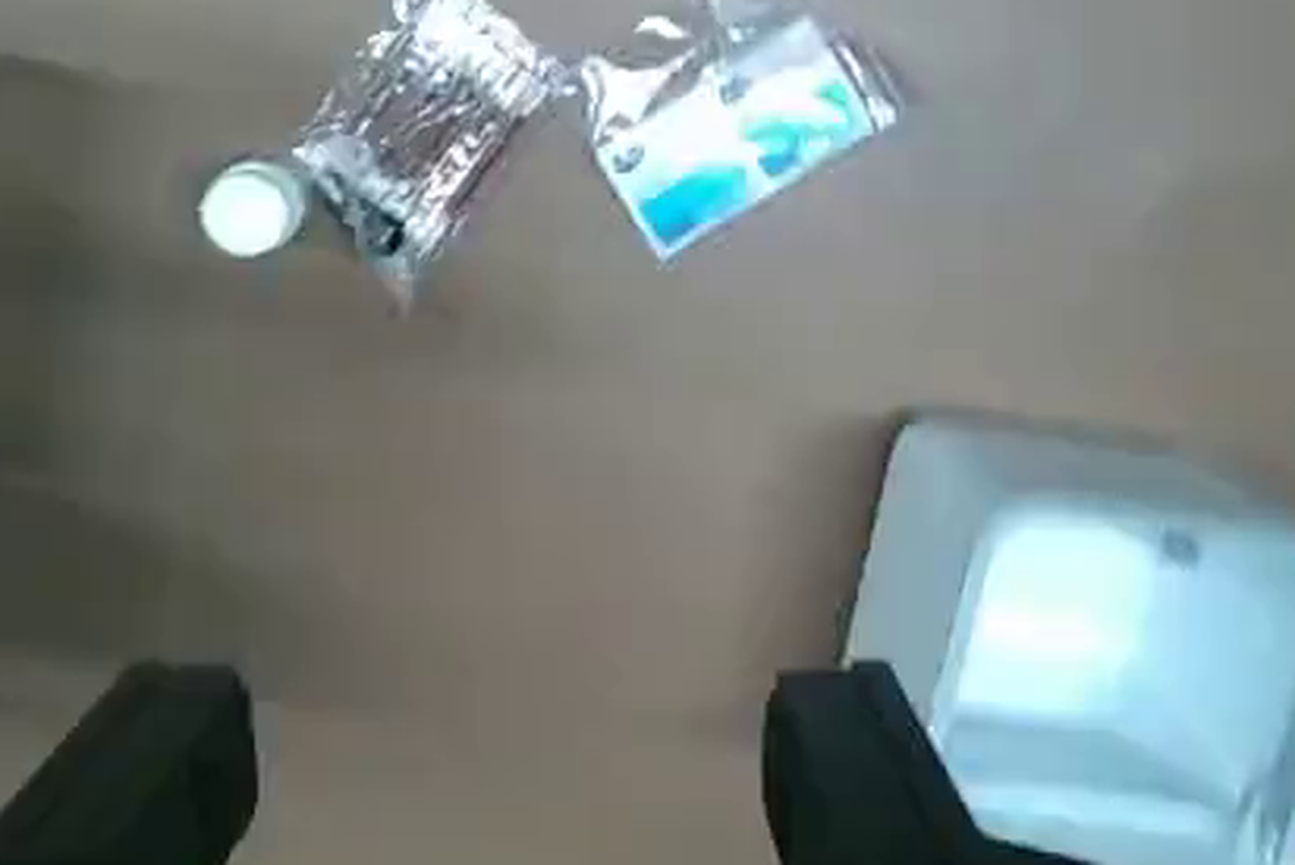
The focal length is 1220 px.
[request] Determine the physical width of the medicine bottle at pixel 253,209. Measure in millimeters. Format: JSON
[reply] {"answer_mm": 41}
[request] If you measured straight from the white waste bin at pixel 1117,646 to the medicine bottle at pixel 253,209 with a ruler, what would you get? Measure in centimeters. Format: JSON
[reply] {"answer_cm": 41.4}
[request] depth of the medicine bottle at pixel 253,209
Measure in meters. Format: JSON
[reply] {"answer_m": 0.430}
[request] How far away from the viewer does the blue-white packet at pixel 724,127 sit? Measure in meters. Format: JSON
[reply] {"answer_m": 0.490}
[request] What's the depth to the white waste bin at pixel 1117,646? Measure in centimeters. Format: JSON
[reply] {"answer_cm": 53.8}
